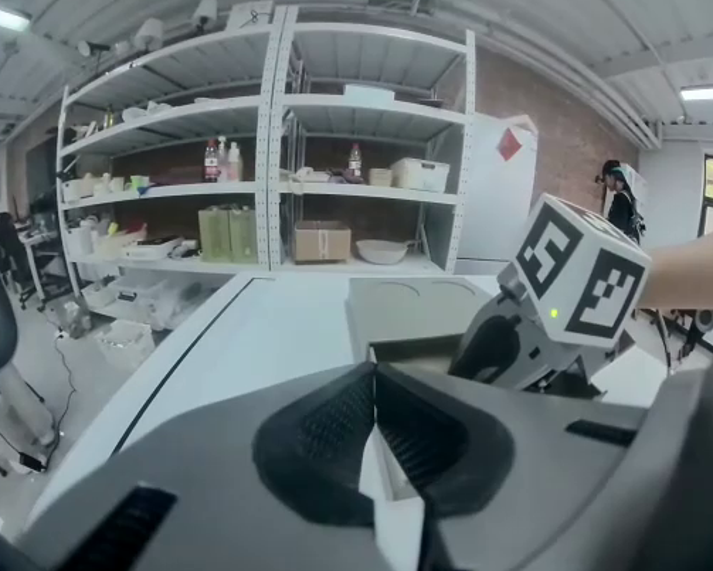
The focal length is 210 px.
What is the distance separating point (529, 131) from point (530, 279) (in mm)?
1483

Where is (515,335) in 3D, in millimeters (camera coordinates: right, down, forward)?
(134, 46, 156)

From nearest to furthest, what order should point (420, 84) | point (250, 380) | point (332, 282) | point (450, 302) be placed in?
point (250, 380) → point (450, 302) → point (332, 282) → point (420, 84)

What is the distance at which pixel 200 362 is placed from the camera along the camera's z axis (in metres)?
0.233

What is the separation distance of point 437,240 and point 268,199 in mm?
1008

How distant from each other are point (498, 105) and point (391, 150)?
114.6 cm

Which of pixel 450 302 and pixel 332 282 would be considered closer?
pixel 450 302

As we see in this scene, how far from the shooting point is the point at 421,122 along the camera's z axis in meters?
0.918

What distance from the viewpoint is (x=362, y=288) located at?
35.2 cm

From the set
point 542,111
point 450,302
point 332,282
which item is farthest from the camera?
point 542,111

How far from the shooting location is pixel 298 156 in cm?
135.7

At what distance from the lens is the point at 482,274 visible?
1.227 m

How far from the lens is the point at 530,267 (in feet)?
0.410

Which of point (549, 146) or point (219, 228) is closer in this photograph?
point (219, 228)

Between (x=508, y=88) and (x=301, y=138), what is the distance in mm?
1936

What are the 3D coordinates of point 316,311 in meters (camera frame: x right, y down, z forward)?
(-0.070, 0.046, 0.376)

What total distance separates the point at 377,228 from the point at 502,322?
1.562 meters

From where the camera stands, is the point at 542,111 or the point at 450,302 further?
the point at 542,111

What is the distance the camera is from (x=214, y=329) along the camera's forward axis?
0.972ft

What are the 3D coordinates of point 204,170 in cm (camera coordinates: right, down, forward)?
(-78.7, -56.5, 87.8)

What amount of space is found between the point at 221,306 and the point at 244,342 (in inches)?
4.74

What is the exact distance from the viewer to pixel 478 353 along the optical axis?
0.681 ft

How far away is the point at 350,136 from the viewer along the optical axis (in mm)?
1342
